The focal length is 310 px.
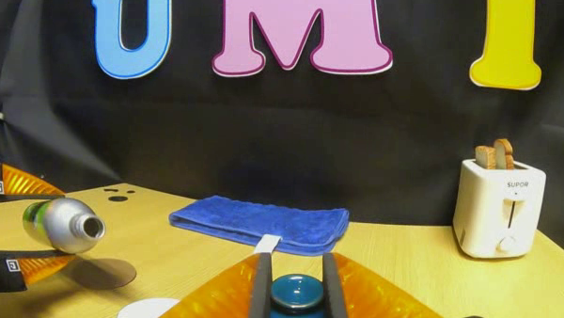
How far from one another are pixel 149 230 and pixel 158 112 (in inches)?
13.32

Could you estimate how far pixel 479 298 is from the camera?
10.96 inches

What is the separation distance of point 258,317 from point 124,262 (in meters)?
0.450

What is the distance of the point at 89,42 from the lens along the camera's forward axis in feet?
2.458

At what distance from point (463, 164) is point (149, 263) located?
0.588 m

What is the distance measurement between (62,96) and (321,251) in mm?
1024

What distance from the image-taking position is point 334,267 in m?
0.129

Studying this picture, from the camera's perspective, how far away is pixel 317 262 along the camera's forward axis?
1.528 ft

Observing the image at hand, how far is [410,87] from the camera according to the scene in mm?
499

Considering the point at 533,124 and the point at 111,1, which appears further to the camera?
the point at 111,1

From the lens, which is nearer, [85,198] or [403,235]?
[403,235]

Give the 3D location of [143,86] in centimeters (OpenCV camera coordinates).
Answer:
(-37.0, -20.8, 71.5)

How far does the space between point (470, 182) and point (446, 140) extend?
122mm

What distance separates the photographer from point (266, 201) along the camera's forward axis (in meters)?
0.696

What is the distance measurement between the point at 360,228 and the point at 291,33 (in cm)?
47.1

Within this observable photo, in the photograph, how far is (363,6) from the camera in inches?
18.72

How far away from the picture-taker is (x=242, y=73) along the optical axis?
23.98 inches

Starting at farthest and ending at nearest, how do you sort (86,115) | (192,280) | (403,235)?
(86,115) > (403,235) > (192,280)

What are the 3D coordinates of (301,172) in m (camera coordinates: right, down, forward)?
(0.041, 0.033, 0.639)

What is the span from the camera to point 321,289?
0.377 ft

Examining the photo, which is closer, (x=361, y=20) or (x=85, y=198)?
(x=361, y=20)

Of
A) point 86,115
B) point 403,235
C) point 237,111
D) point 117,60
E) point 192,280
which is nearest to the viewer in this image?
point 192,280

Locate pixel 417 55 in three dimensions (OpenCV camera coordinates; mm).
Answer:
(245, -207, 472)
